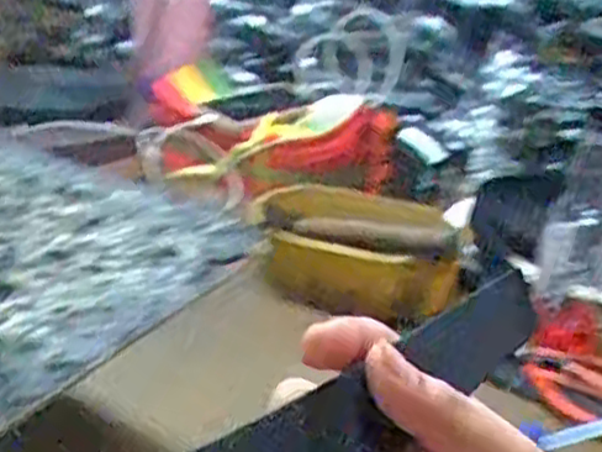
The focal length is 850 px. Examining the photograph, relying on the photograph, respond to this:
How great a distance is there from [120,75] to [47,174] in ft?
1.549

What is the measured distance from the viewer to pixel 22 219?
1.558 feet

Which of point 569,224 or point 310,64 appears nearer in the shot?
point 569,224

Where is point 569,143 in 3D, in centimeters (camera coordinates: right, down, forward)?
(29.4, -9.0, 92.8)

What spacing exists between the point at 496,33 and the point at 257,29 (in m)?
0.297

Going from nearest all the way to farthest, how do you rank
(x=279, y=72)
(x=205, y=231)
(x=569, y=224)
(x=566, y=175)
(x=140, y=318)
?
(x=140, y=318) → (x=205, y=231) → (x=569, y=224) → (x=566, y=175) → (x=279, y=72)

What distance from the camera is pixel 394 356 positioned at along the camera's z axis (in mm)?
230

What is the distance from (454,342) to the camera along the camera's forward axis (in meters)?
0.725

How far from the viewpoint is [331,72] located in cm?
100.9

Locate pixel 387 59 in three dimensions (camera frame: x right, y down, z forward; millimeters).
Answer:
(99, -188, 965)

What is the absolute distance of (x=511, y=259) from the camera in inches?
29.87

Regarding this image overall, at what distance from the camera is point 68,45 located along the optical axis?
1083 millimetres

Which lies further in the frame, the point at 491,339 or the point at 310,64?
the point at 310,64

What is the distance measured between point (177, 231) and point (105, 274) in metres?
0.056

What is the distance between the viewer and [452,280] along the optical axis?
0.689m

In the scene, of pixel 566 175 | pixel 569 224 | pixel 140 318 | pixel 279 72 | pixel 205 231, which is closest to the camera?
pixel 140 318

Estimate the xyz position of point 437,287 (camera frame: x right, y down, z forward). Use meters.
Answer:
(0.111, 0.050, 0.691)

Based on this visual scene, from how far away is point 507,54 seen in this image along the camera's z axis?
0.869 meters

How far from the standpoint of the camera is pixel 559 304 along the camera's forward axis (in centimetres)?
70.7

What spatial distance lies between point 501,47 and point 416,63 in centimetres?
11.4

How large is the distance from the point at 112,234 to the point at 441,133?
1.825 feet

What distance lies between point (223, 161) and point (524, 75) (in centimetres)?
32.7
